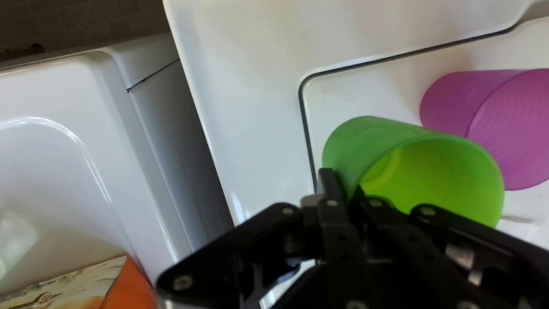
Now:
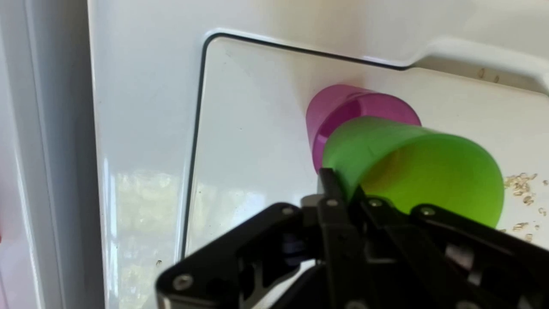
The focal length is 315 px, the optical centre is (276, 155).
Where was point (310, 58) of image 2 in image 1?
[406, 61]
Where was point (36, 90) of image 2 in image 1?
[166, 185]
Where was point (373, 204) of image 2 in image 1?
on the gripper
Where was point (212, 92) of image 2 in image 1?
[319, 131]
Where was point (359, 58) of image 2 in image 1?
[457, 40]
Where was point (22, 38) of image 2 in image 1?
[146, 148]
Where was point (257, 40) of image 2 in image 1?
[348, 66]
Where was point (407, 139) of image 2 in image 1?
moved
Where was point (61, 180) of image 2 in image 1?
hidden
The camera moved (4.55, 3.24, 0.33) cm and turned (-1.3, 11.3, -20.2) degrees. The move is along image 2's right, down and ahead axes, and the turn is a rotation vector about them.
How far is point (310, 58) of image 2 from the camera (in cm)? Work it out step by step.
In image 1: (406, 61)
Lens distortion: small
Corrected for the turn = (406, 61) rotated by (1.3, -11.3, 20.2) degrees = (363, 97)
Shift in x = 363 - 310 = 53 px
Pixels from centre = 363 - 276 = 87 px
Depth = (focal length * move right - pixels from centre * move ahead) / shift = (315 * 4.55 - 87 * 0.33) / 53 = (1433.25 - 28.71) / 53 = 1404.54 / 53 = 26.5 cm
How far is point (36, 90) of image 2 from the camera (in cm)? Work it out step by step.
In image 1: (166, 185)
Lens distortion: small
Corrected for the turn = (166, 185) rotated by (1.3, -11.3, 20.2) degrees = (89, 125)
Shift in x = 89 - 36 = 53 px
Pixels from centre = 89 - 276 = -187 px
Depth = (focal length * move right - pixels from centre * move ahead) / shift = (315 * 4.55 - (-187) * 0.33) / 53 = (1433.25 - (-61.71)) / 53 = 1494.96 / 53 = 28.2 cm
